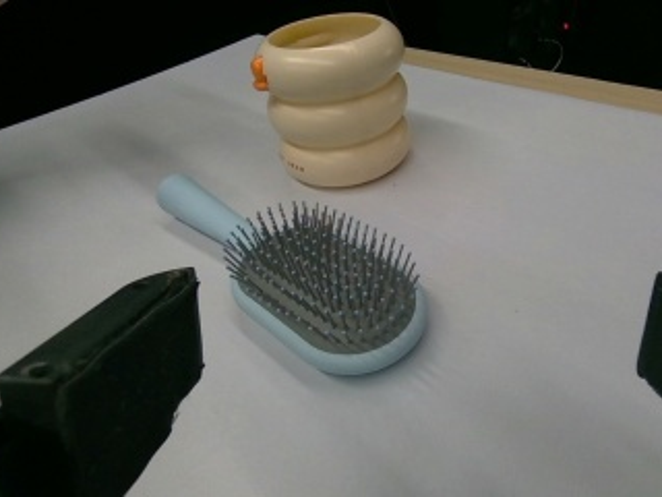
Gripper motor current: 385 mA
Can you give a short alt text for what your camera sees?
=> Blue hairbrush and cream ringed container on a white table
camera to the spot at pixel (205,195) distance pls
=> ~312 millimetres
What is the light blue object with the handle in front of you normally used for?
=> It is normally used for brushing and detangling hair.
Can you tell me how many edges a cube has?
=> Twelve edges
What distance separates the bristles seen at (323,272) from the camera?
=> ~222 millimetres
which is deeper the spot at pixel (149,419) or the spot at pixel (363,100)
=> the spot at pixel (363,100)
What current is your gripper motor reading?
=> My gripper motor current reads 385 mA.
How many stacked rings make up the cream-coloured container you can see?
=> Three rings
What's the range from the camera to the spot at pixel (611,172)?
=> ~288 millimetres
